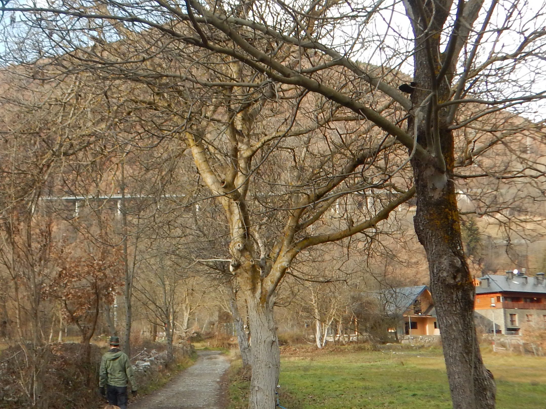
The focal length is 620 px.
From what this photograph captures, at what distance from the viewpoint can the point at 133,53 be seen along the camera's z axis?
596cm

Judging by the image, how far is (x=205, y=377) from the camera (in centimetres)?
2771

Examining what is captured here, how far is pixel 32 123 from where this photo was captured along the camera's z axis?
823cm

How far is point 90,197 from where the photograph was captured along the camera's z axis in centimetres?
1184

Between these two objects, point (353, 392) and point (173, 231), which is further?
point (353, 392)

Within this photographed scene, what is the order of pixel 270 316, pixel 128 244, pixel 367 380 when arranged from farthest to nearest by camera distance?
pixel 367 380, pixel 128 244, pixel 270 316

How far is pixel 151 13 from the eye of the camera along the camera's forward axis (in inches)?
220

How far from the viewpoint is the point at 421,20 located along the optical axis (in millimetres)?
6316

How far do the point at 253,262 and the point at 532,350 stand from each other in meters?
46.0

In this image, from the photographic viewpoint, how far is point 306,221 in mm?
12005

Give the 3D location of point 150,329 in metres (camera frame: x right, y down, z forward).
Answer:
(-11.39, 11.57, 55.76)

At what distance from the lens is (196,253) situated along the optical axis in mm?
20081

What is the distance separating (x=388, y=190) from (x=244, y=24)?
14.8 ft

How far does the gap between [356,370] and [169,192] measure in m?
25.3

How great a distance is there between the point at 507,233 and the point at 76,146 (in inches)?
237

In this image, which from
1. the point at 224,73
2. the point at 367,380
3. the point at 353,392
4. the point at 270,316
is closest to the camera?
the point at 224,73

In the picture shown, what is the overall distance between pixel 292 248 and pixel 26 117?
554cm

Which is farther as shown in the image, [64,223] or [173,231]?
[173,231]

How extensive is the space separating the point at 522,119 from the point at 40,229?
925 cm

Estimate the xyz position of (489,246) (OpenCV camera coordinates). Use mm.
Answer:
(3446, 691, 10447)

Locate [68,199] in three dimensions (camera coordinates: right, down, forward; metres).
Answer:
(-4.05, -0.10, 11.84)

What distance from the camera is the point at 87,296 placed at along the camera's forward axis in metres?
17.1

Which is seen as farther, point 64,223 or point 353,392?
point 353,392
